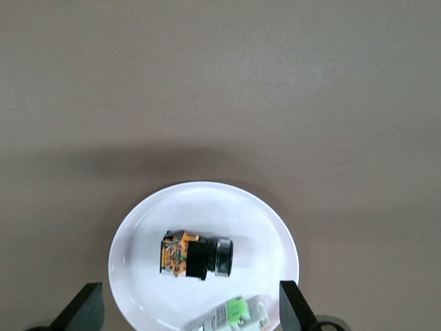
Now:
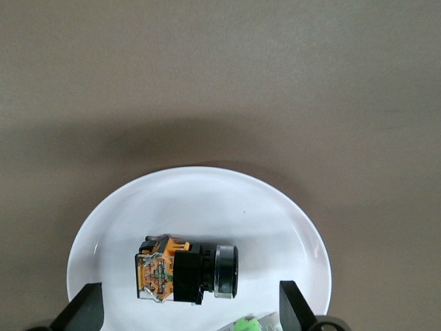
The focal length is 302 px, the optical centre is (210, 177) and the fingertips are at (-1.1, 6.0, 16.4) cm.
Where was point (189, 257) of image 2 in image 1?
[198, 245]
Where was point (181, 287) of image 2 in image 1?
[191, 266]
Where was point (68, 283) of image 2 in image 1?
[109, 262]
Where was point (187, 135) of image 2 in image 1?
[200, 159]
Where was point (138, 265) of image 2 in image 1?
[162, 248]
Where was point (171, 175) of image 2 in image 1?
[188, 187]
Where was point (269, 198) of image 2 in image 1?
[257, 208]
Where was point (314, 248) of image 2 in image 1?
[288, 247]
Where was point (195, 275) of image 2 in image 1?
[202, 258]
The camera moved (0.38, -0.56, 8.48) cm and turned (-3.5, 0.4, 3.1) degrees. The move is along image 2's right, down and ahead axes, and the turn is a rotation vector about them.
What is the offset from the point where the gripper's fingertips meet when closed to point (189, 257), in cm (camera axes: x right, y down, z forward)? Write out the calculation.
Match in image 1: (198, 245)
Lens distortion: small
With the camera's turn undone = (198, 245) rotated by (3.5, -0.4, -3.1) degrees = (199, 226)
Disparity in y = 226 - 257 = -31 px
Pixels from centre = 226 - 177 = 49 px
Depth = (focal length · move down - pixels from centre · move ahead) / disparity = (302 · (-0.56) - 49 · 8.48) / (-31) = (-169.12 - 415.52) / (-31) = -584.64 / (-31) = 18.9 cm
Right of the camera = (x - centre x) · depth / focal length = (189 - 210) · 18.9 / 302 = -1.3 cm
Down from the camera = (y - centre y) · depth / focal length = (257 - 177) · 18.9 / 302 = 5.0 cm
Offset = (right, down, depth) - fingertips = (-1.3, 5.0, 18.9) - (-1.1, 6.0, 16.4) = (-0.2, -1.0, 2.5) cm
Between the fingers? no
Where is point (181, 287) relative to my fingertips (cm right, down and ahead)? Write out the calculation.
Match in image 1: (191, 266)
Lens distortion: small
With the camera's turn undone = (191, 266) rotated by (3.5, -0.4, -3.1) degrees = (193, 247)
Disparity in y = 247 - 287 = -40 px
Pixels from centre = 247 - 177 = 70 px
Depth = (focal length · move down - pixels from centre · move ahead) / disparity = (302 · (-0.56) - 70 · 8.48) / (-40) = (-169.12 - 593.6) / (-40) = -762.72 / (-40) = 19.1 cm
Right of the camera = (x - centre x) · depth / focal length = (181 - 210) · 19.1 / 302 = -1.8 cm
Down from the camera = (y - centre y) · depth / focal length = (287 - 177) · 19.1 / 302 = 7.0 cm
Offset = (right, down, depth) - fingertips = (-1.8, 7.0, 19.1) - (-1.1, 6.0, 16.4) = (-0.7, 1.0, 2.7) cm
Between the fingers? no
